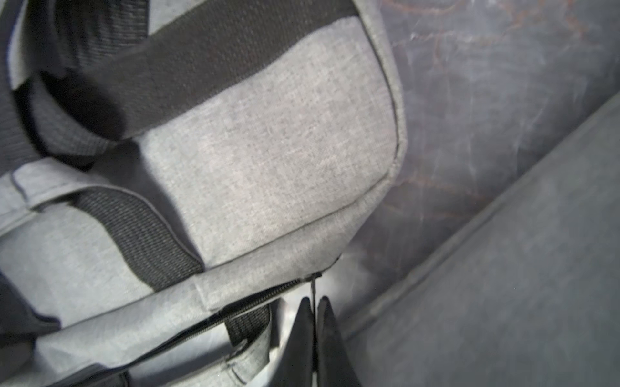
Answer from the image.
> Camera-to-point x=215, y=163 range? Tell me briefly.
Roughly 9.2 cm from the viewpoint.
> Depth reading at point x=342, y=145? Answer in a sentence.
I'd estimate 9.7 cm.
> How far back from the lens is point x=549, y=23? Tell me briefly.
10.6 cm, roughly.
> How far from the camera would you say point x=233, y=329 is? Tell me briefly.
Close to 11.4 cm.
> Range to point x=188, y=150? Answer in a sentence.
The camera is 9.2 cm from point x=188, y=150.
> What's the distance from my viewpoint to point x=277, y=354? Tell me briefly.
12.4 cm or so.
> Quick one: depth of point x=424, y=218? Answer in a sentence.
That's 11.4 cm.
